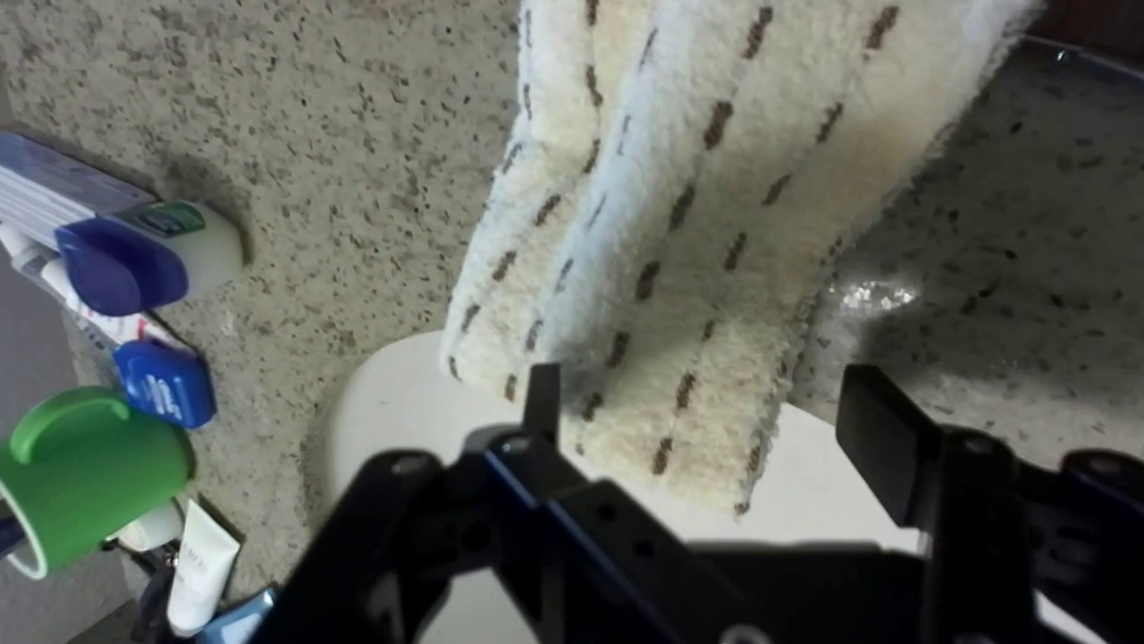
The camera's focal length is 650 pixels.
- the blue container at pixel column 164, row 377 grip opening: 0.057 meters
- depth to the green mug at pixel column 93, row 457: 0.371 meters
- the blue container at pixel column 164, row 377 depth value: 0.356 meters
